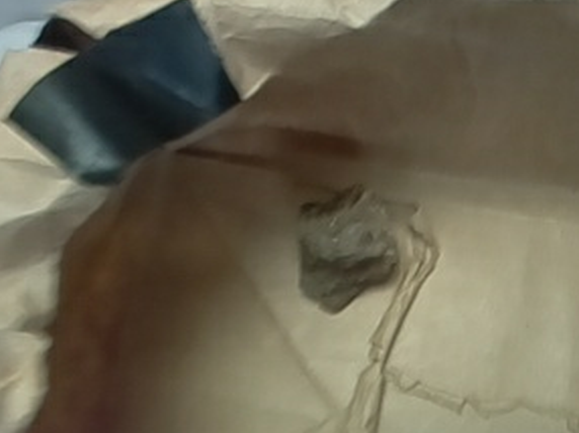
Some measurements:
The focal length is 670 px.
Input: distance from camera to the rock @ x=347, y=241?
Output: Roughly 18.6 cm.
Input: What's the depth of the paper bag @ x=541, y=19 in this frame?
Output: 13.7 cm from the camera.
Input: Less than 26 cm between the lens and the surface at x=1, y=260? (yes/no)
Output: Yes
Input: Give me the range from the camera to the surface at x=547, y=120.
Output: It's about 18.8 cm away.
